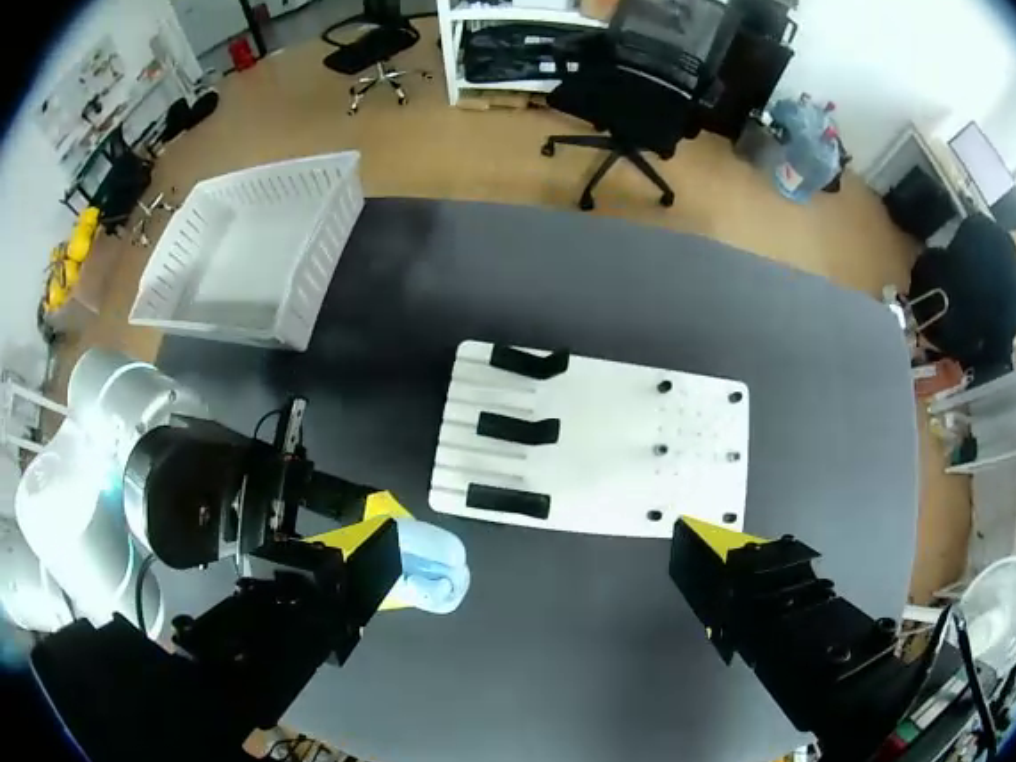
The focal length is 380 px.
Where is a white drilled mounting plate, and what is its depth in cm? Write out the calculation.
Position in the image: (607, 479)
Edge pixels: (582, 531), (607, 361)
Apparent size = sqrt((607 - 582)**2 + (531 - 361)**2) = 172 px
Actual size ~ 15.7 cm
Depth = focal length * actual size / apparent size = 380 * 15.7 / 172 = 34.7 cm
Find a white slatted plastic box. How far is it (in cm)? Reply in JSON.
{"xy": [242, 262], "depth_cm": 38.0}
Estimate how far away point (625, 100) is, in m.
1.009
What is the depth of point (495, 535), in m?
0.313
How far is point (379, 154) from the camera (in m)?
1.371
